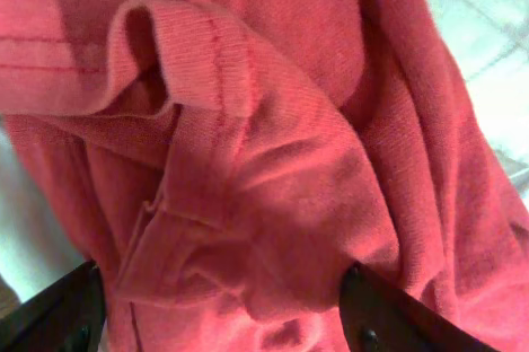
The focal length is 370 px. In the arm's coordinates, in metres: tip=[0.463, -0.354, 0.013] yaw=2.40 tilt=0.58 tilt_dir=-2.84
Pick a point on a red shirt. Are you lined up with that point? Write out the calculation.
Red shirt: pixel (259, 172)
Where the gripper would land: (222, 281)
Error right in the picture ≈ 0.006 m
Error up in the picture ≈ 0.029 m
Picture right, in the arm's axes = (cos(yaw), sin(yaw)) = (cos(2.40), sin(2.40)) = (-0.737, 0.675)
Picture up, in the arm's axes = (-sin(yaw), cos(yaw)) = (-0.675, -0.737)
Move = error right × picture right + error up × picture up = 0.006 × (-0.737, 0.675) + 0.029 × (-0.675, -0.737) = (-0.024, -0.017) m
Target = tip + move = (0.463, -0.354) + (-0.024, -0.017) = (0.439, -0.371) m
Distance to move = √((-0.024)² + (-0.017)²) = 0.029 m
Lined up (within 0.02 m)? 0.029 ≥ 0.02, so no
